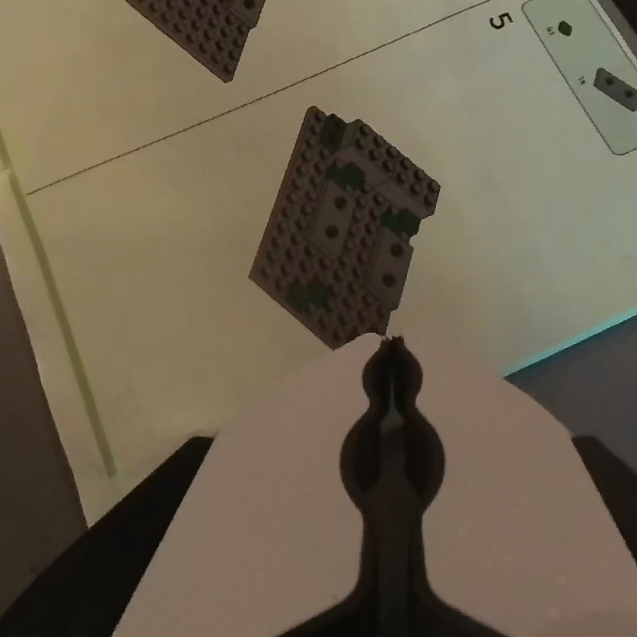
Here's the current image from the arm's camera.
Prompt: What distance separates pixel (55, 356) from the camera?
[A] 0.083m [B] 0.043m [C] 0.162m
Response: [C] 0.162m

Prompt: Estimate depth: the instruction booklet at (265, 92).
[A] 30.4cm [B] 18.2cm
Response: [B] 18.2cm

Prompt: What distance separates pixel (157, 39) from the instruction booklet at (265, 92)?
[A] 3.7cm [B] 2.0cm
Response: [A] 3.7cm

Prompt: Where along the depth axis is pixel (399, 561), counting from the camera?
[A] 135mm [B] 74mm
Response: [A] 135mm

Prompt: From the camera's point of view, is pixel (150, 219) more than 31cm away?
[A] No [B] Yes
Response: [A] No

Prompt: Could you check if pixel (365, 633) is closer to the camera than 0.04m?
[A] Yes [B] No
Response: [B] No

